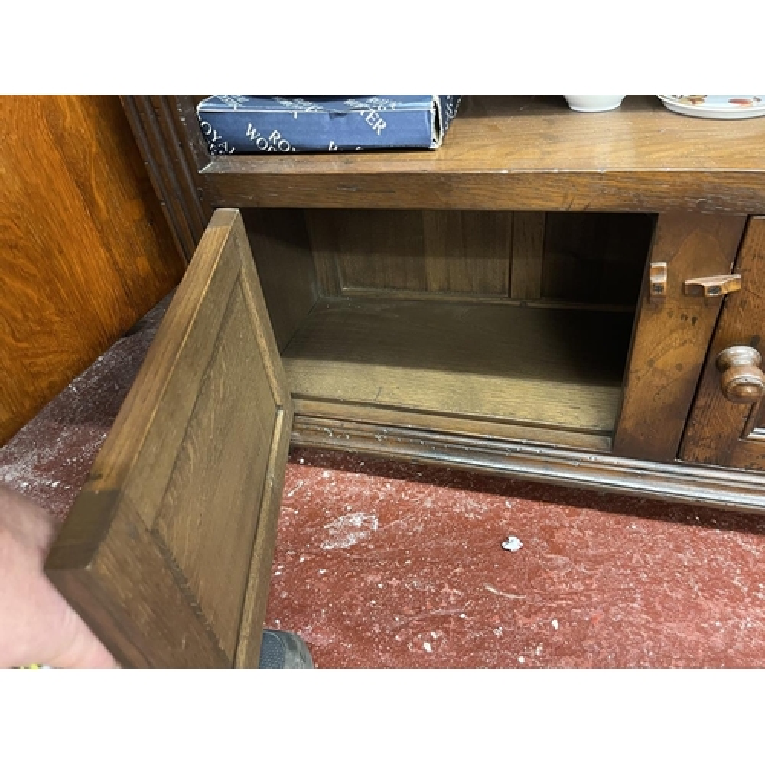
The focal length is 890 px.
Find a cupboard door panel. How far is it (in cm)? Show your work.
Pixel: (188, 479)
Endpoints: (149, 666), (237, 213)
Size in the image = √((237 - 149)² + (666 - 213)²) = 461 px
True size ≈ 37.3 cm
Distance from the camera = focal length × true size / size in the image = 890 × 37.3 / 461 = 72.0 cm
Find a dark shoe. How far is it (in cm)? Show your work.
Pixel: (283, 651)
Endpoints: (260, 644), (312, 660)
Size in the image = √((312 - 260)² + (660 - 644)²) = 54 px
True size ≈ 5.7 cm
Distance from the camera = focal length × true size / size in the image = 890 × 5.7 / 54 = 93.9 cm
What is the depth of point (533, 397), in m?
1.082
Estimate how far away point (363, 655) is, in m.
0.969
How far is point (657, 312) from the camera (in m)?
0.880
